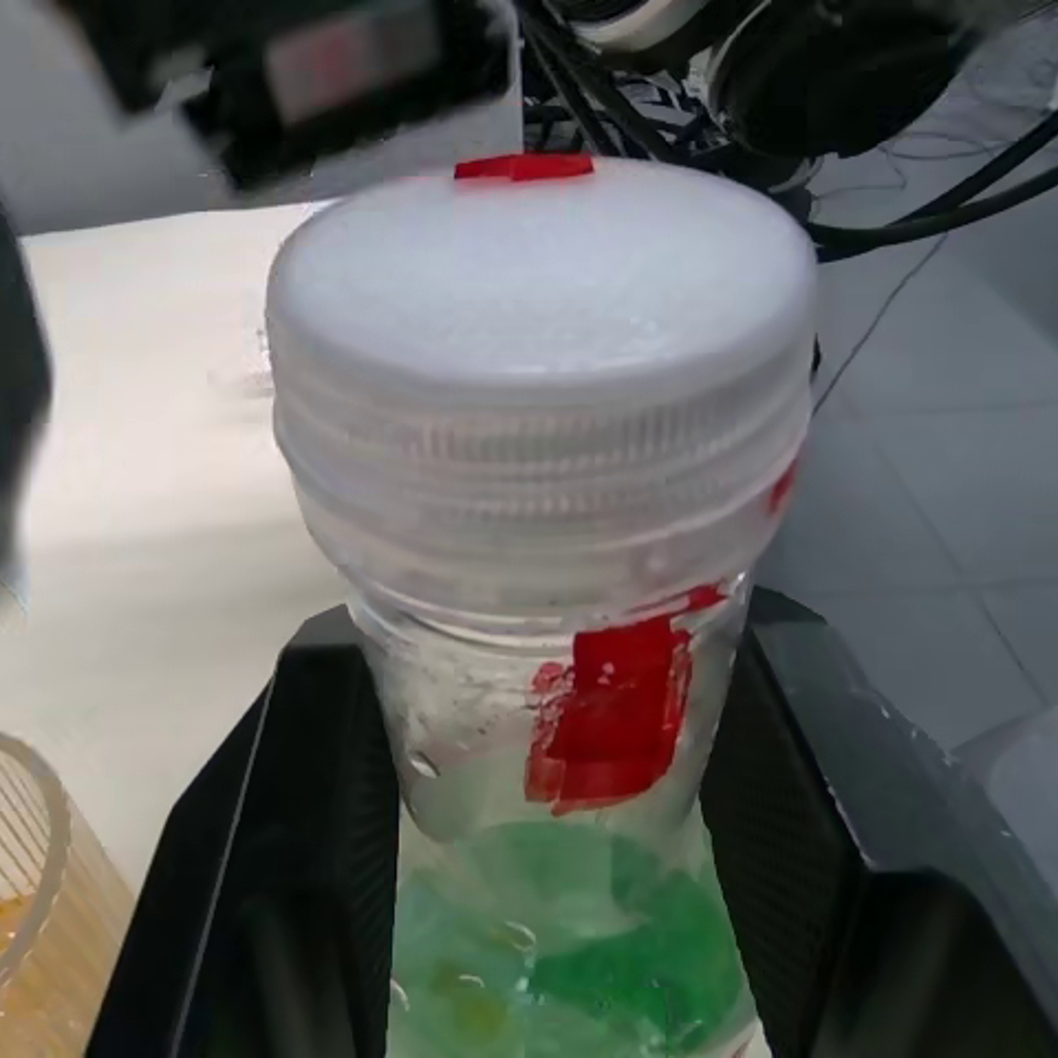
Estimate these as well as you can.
[request] If the camera faces along -z, as in OpenGL, which would have the smaller z coordinate, the liquid or the white cap at pixel (x=594, y=320)?
[reply] The liquid.
[request] Reading the picture as a north-up map, is the liquid further north than the white cap at pixel (x=594, y=320)?
[reply] No.
[request] Would the white cap at pixel (x=594, y=320) take up less of the picture if it were relocated to the liquid's position?
[reply] Yes.
